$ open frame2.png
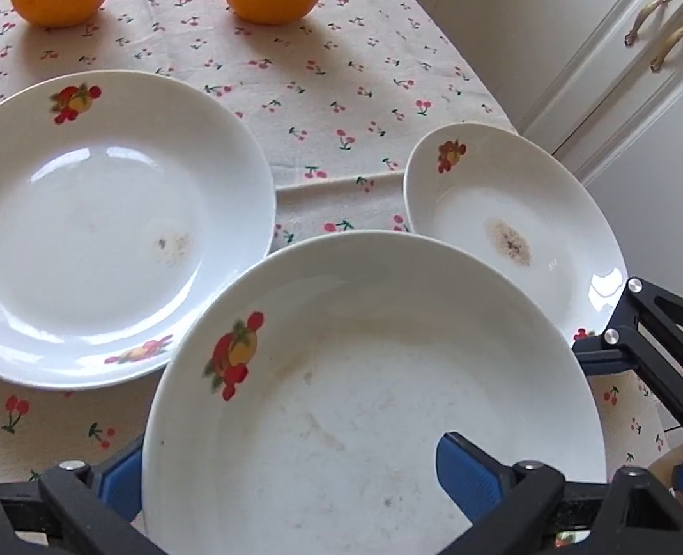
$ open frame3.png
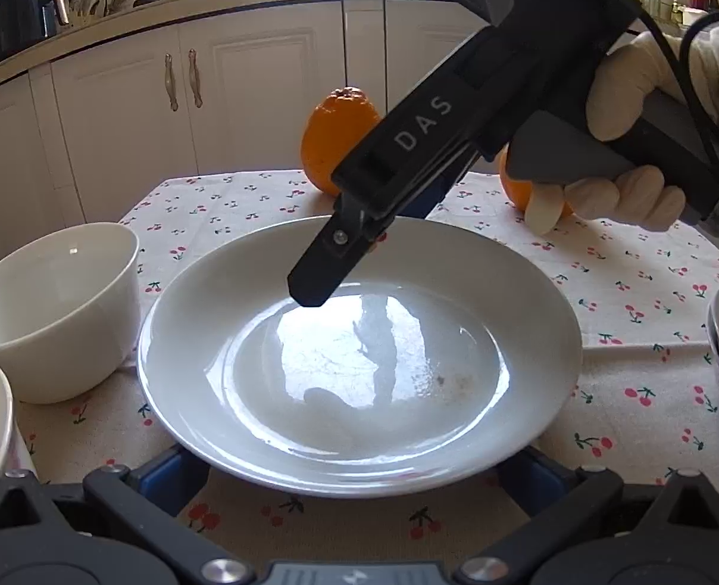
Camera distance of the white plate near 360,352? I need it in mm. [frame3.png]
About 191 millimeters from the camera.
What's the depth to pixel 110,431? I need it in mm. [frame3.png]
Pixel 110,431 sits about 165 millimeters away.
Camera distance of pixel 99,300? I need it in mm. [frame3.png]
Around 158 millimeters.
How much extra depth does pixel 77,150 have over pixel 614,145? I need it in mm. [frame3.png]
815 millimeters.
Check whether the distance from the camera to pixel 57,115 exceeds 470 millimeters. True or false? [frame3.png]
True.
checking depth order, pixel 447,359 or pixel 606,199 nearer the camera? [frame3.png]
It looks like pixel 606,199 is nearer.
